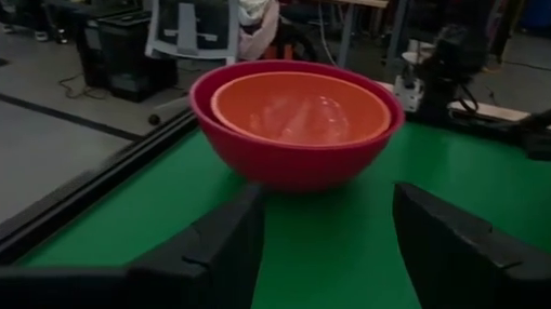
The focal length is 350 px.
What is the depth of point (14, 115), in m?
2.079
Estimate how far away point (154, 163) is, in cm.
45.6
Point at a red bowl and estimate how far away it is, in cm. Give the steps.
Position in the image: (281, 162)
Edges: (196, 115), (391, 136)
Apparent span = sqrt((391 - 196)**2 + (136 - 115)**2) = 196 px
True span ~ 20.1 cm
Distance = focal length * true span / apparent span = 350 * 20.1 / 196 = 35.9 cm
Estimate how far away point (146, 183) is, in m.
0.421
